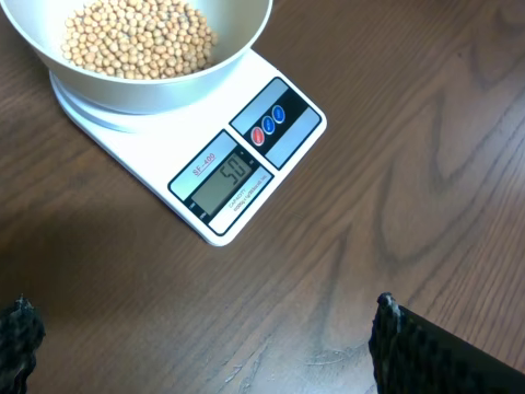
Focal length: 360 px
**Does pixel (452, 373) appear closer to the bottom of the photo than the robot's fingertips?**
Yep

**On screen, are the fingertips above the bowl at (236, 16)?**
Nope

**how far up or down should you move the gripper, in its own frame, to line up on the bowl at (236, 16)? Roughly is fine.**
Up: 76 mm

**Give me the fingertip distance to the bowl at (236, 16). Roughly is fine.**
231 mm

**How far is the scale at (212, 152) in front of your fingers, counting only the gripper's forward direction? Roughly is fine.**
190 mm

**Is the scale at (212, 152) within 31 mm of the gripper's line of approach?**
Yep

